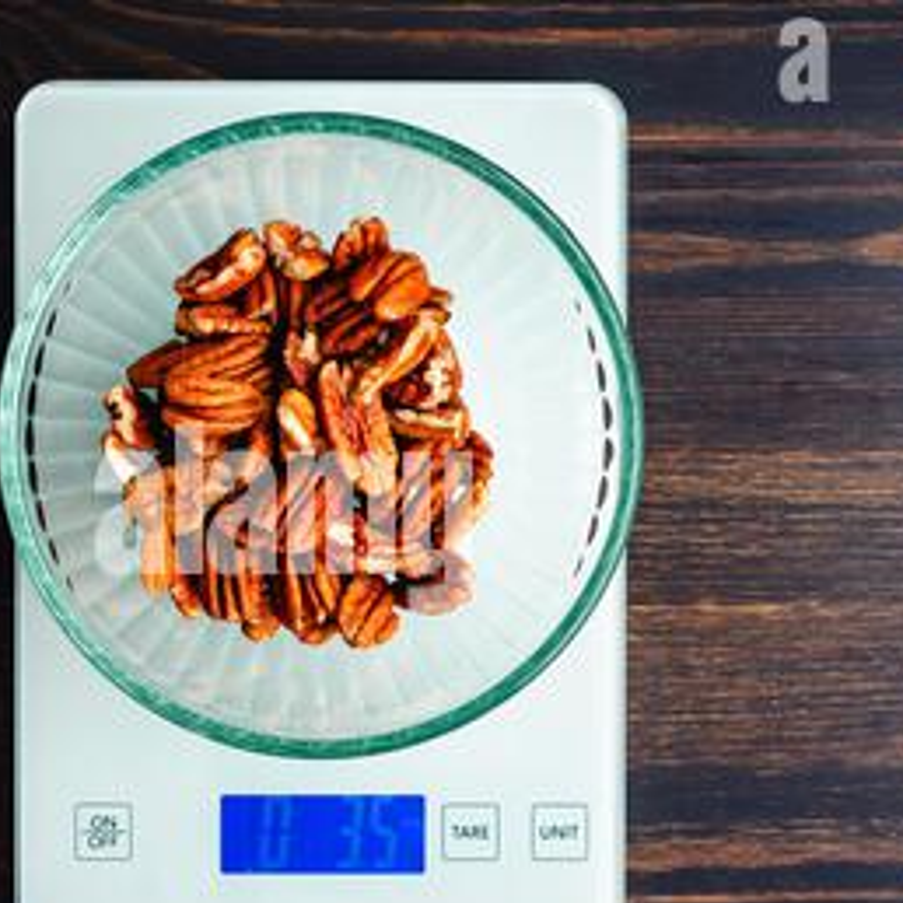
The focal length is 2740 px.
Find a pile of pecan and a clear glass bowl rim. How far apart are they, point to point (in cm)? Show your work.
Pile of pecan: at (302, 439), depth ≈ 59.7 cm
Clear glass bowl rim: at (26, 379), depth ≈ 63.3 cm
Difference across the image ≈ 6.5 cm
Depth difference = 63.3 - 59.7 = 3.6 cm
Distance = √(difference across the image² + depth difference²) = √(6.5² + 3.6²) = 7.4 cm
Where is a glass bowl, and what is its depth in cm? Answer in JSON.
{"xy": [512, 400], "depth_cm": 63.9}
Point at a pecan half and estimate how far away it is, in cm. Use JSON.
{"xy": [358, 432], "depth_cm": 59.9}
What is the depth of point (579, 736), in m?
0.65
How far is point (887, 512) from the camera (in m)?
0.66
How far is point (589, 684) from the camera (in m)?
0.65
